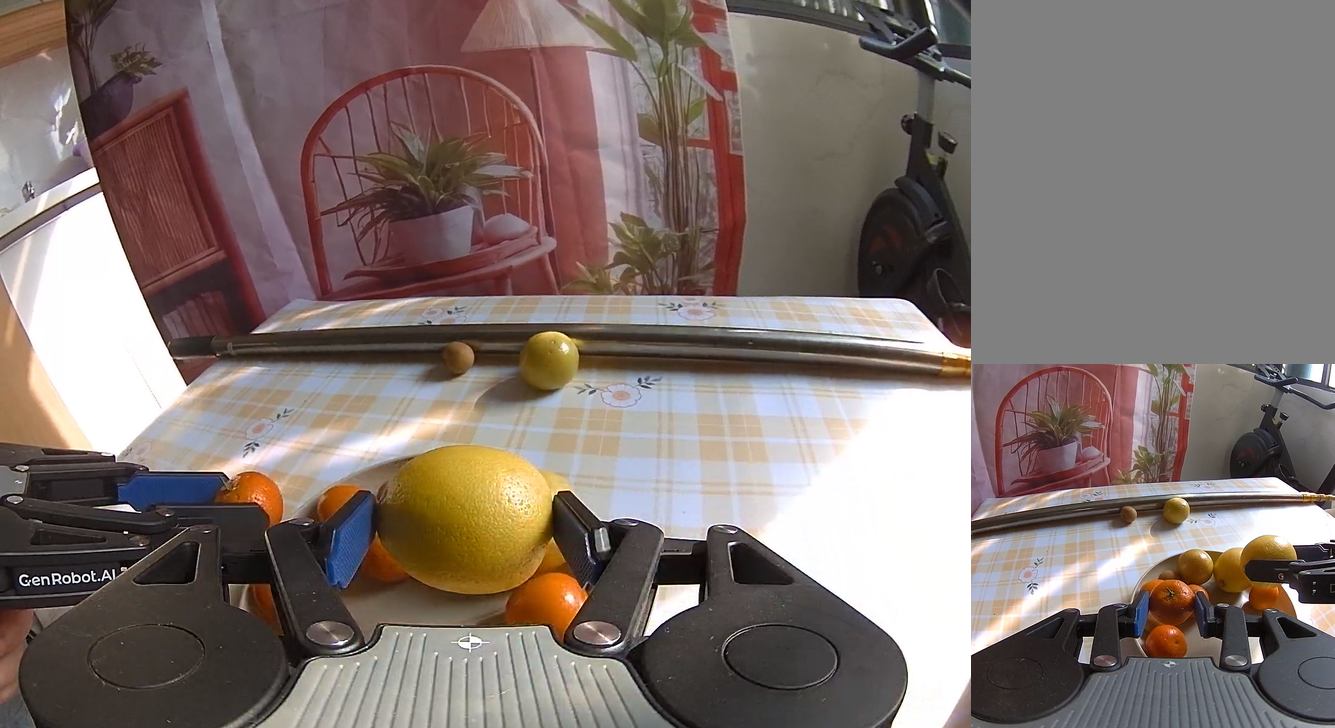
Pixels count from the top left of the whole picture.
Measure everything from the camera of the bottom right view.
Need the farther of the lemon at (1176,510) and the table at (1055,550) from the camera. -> The lemon.
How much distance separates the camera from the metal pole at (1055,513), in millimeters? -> 356 millimeters.
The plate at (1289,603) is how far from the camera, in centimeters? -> 24.2 centimeters.
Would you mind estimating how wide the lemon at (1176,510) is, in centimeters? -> 4.7 centimeters.
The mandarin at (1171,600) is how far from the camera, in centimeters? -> 14.6 centimeters.
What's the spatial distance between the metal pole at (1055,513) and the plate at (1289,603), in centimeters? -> 39.1 centimeters.
